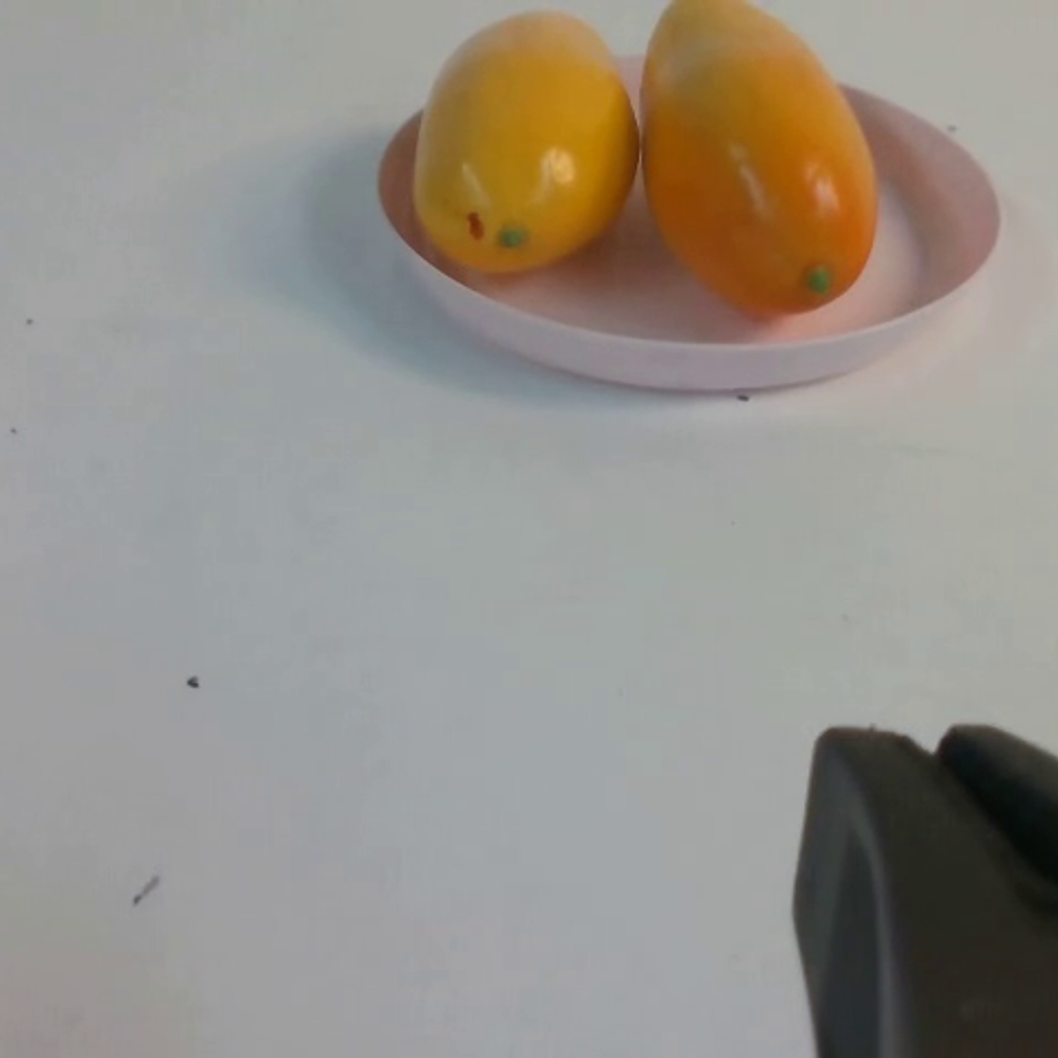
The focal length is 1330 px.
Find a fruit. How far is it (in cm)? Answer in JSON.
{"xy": [530, 133], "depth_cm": 35.7}
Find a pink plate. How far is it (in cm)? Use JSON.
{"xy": [613, 314], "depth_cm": 38.5}
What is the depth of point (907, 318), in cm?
34.7
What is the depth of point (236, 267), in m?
0.411
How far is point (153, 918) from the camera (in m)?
0.245
